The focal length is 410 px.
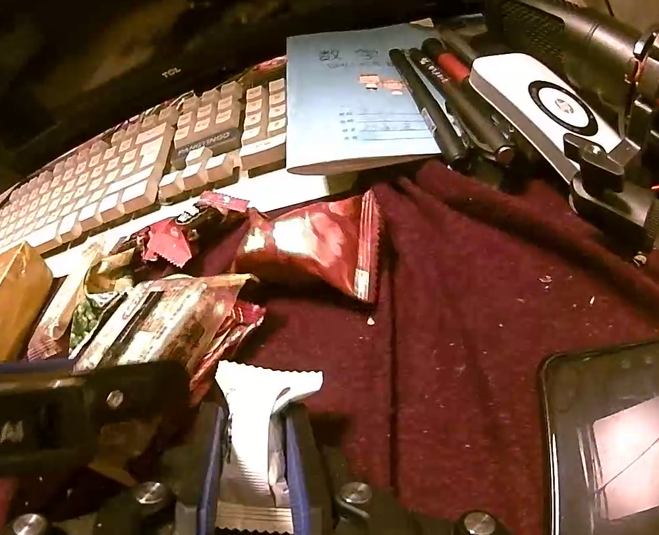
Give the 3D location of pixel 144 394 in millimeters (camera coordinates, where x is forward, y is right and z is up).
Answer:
(102, -52, -36)

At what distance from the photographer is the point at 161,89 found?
1.075ft

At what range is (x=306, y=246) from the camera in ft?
0.514

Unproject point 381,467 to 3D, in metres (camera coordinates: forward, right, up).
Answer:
(0.111, 0.018, -0.059)

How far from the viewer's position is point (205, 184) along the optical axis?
25.9 centimetres

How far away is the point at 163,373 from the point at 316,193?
14.8 centimetres

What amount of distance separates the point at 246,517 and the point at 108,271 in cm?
16.9

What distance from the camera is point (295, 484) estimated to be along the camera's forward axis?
0.263 feet

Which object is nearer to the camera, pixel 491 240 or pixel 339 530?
pixel 339 530

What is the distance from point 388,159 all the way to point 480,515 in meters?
0.166

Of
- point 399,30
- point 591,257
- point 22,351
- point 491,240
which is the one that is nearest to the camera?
point 591,257

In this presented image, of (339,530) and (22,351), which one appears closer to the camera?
(339,530)

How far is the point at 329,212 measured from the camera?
0.163m

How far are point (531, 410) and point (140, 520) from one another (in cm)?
11.0

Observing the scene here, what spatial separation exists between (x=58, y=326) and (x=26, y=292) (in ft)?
0.214

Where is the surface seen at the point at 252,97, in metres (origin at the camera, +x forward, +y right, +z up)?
(0.285, -0.054, 0.129)

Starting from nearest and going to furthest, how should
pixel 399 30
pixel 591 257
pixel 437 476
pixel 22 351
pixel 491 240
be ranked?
pixel 437 476
pixel 591 257
pixel 491 240
pixel 22 351
pixel 399 30

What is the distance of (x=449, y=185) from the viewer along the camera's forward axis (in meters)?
0.177

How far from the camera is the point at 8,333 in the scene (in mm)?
201

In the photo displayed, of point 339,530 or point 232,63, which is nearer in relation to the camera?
point 339,530

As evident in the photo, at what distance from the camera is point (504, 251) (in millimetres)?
155

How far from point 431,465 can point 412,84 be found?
21.1cm

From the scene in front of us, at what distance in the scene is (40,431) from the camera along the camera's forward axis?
0.063m
